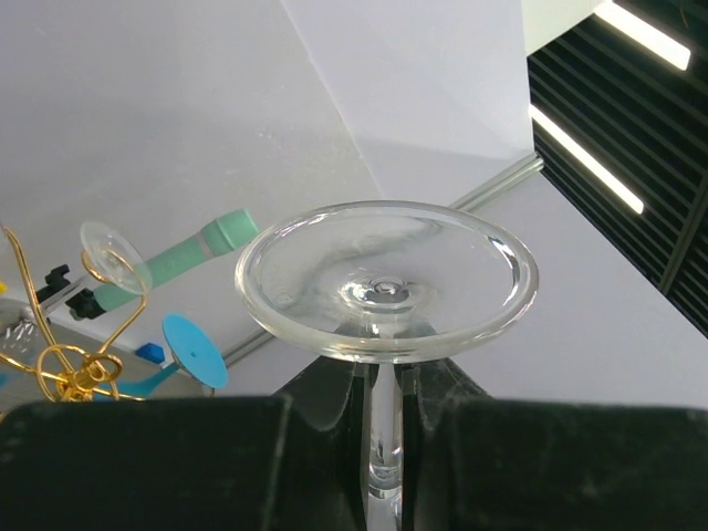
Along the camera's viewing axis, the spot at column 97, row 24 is 56.1 cm out.
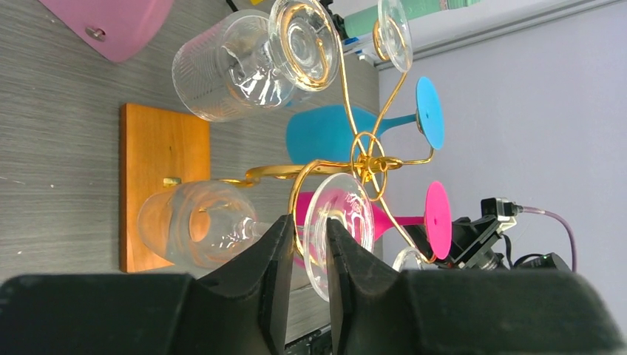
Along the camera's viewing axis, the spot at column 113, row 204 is 39.4 cm out.
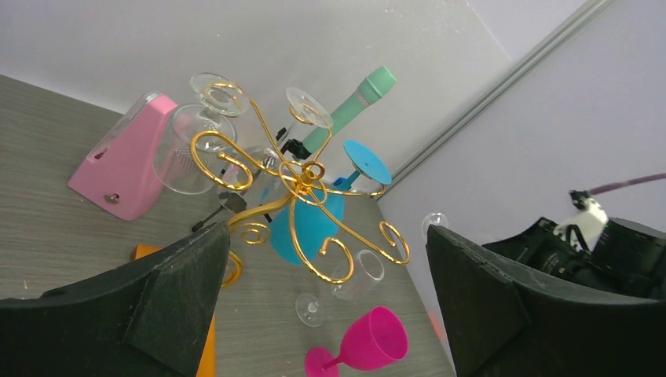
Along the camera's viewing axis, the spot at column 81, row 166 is 48.9 cm out.
